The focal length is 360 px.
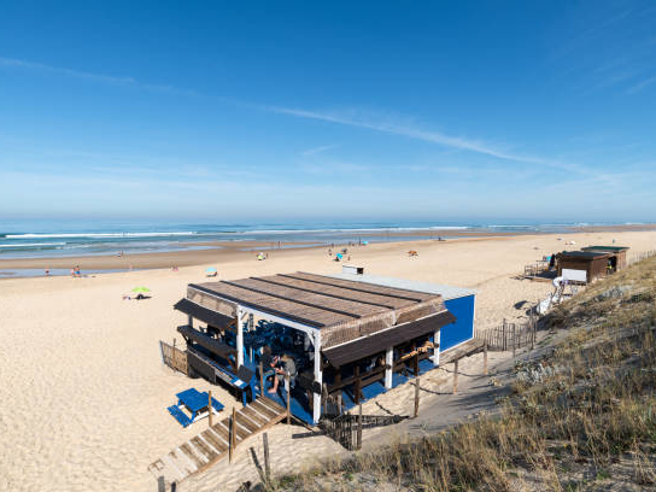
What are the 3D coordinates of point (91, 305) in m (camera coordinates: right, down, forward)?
(-16.20, 4.10, 23.80)

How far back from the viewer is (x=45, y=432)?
33.2 ft

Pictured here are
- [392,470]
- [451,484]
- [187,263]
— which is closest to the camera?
[451,484]

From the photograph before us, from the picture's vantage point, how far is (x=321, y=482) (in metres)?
5.82

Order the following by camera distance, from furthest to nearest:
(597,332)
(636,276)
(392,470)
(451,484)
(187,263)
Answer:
(187,263) → (636,276) → (597,332) → (392,470) → (451,484)

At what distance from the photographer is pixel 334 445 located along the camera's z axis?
880 cm

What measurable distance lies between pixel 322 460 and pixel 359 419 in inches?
46.0

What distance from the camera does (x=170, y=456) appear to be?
8992mm

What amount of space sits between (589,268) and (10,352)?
1347 inches

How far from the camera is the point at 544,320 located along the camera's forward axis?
59.2 feet

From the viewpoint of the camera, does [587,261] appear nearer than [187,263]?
Yes

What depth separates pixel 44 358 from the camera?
591 inches

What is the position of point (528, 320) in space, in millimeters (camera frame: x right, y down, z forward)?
(10331, 3844, 18775)

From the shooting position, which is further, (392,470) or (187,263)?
(187,263)

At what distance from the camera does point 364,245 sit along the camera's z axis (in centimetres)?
7211

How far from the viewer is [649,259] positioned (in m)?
25.4

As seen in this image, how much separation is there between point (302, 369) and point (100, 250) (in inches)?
2423

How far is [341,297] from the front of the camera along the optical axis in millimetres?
12436

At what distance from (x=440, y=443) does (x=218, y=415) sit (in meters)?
7.47

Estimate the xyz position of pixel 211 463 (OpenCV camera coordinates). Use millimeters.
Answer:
(-2878, 5376, 8696)

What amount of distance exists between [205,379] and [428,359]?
858 cm

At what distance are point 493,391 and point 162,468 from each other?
8692 millimetres

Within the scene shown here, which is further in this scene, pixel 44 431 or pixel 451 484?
pixel 44 431
